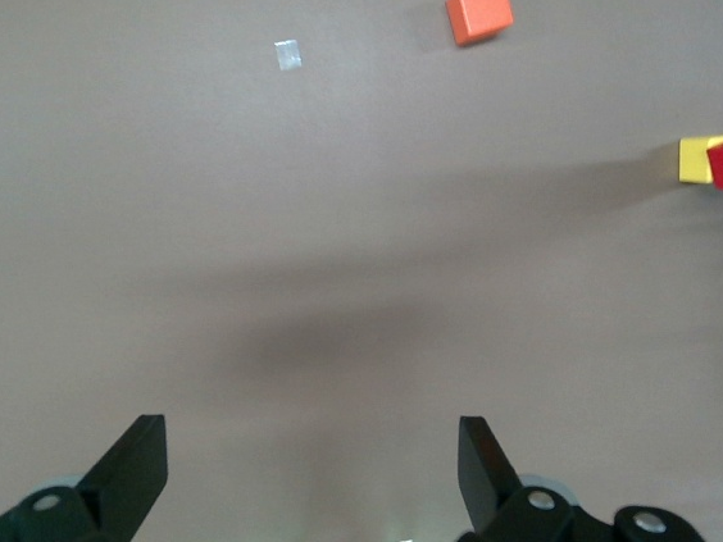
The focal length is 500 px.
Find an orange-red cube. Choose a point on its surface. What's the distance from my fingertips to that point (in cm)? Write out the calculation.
Where the fingertips would meet: pixel (313, 427), depth ≈ 16.4 cm
Orange-red cube: pixel (478, 9), depth ≈ 51.0 cm
Forward = object depth - fingertip depth = 51.0 - 16.4 = 34.6 cm
Right of the fingertips ≈ 14.8 cm
Down from the fingertips ≈ -30.0 cm
Straight-line distance = sqrt(forward^2 + right^2 + down^2) = sqrt(34.6^2 + 14.8^2 + (-30.0)^2) = 48.1 cm
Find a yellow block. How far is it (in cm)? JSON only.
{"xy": [695, 169], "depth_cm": 57.8}
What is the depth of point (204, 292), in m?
0.597
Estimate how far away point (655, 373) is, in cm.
64.9
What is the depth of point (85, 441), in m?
0.624
